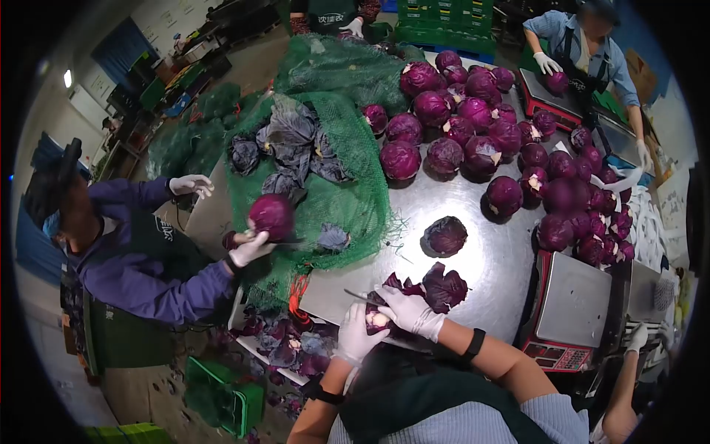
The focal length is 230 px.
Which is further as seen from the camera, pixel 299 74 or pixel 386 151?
pixel 299 74

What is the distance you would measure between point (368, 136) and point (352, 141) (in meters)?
0.049

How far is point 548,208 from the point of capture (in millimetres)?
541

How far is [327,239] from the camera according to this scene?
63.1 centimetres

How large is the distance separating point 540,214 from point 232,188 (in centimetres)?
104.3

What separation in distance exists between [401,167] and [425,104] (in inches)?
8.25

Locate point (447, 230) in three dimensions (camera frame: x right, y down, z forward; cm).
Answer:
(24.0, 3.2, 57.9)

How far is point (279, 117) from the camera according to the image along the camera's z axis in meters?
0.588

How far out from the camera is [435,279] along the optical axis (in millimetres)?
534

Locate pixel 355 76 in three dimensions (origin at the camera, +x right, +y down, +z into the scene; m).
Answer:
(-0.007, -0.518, 0.708)

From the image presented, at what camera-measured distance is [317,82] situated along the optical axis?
0.708 meters

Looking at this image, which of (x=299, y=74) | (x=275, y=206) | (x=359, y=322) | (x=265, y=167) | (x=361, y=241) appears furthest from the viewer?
(x=265, y=167)

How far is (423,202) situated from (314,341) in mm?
628

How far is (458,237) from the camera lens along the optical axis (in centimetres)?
56.0

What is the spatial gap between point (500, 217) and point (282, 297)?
65.6 cm

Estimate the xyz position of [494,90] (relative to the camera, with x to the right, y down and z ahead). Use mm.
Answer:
(469, -440, 583)

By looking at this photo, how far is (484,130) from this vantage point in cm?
63.9

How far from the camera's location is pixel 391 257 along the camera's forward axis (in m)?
0.597

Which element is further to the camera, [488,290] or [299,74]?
[299,74]

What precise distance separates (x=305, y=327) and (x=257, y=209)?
0.502m

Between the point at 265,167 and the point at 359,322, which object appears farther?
the point at 265,167

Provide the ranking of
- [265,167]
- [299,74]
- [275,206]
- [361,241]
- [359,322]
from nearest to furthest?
[359,322], [275,206], [361,241], [299,74], [265,167]

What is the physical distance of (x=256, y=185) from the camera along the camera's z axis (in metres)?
0.786
